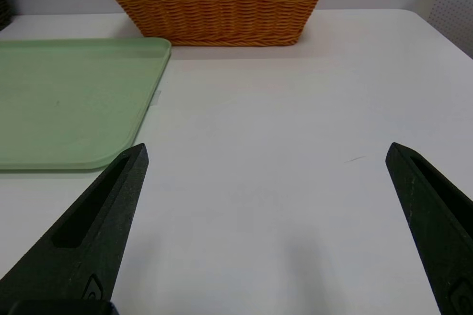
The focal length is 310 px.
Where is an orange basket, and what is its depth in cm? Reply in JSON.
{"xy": [201, 19], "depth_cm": 41.7}
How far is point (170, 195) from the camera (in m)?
0.239
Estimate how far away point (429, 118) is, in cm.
31.3
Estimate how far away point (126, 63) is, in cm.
41.5
